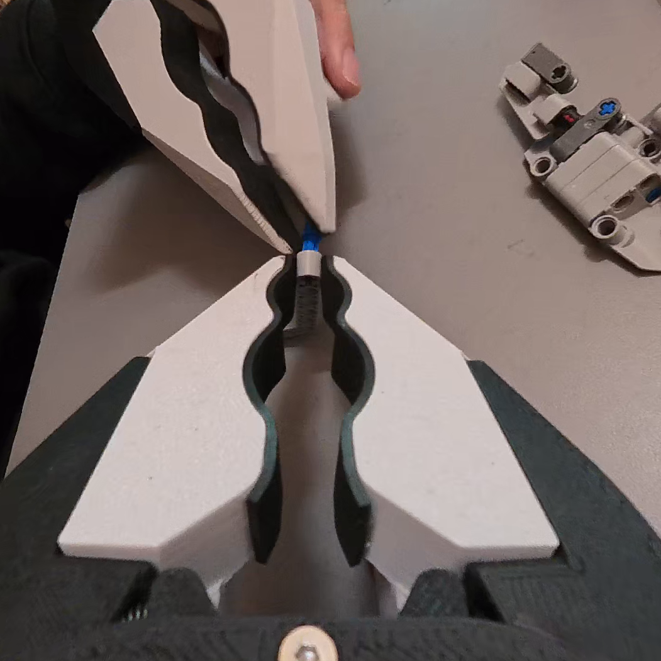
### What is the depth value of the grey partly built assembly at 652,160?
Around 15.6 centimeters.

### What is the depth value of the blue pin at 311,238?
Around 14.4 centimeters.

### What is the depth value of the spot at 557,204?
Around 17.3 centimeters.

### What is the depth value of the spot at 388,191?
Around 20.4 centimeters.

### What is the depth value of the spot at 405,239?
Around 19.1 centimeters.

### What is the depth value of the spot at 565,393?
Around 14.7 centimeters.

